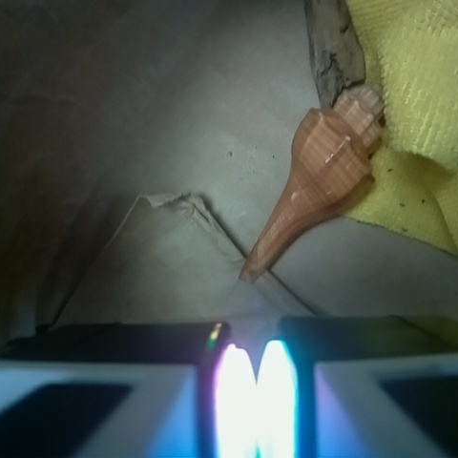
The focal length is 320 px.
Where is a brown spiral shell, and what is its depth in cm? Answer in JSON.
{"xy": [319, 181], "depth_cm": 10.8}
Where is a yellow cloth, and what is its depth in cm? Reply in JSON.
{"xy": [448, 105], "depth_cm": 8.2}
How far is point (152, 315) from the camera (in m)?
0.144
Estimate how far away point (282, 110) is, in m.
0.131
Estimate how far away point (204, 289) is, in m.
0.139
